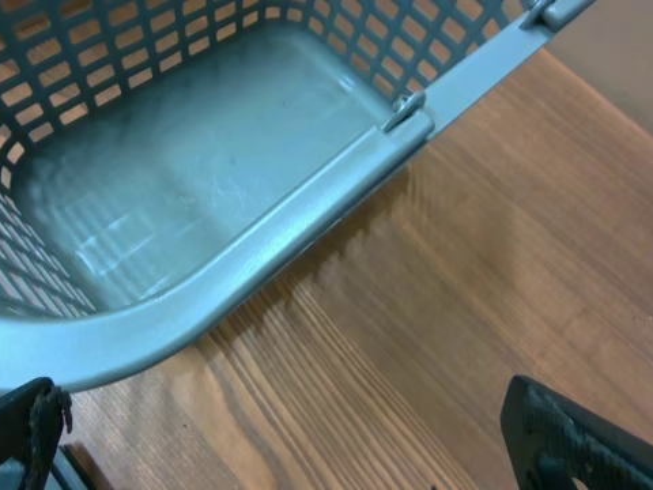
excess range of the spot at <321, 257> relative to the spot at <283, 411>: 2.5 inches.
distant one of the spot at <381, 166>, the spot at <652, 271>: The spot at <652, 271>.
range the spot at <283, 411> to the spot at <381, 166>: 11.5 inches.
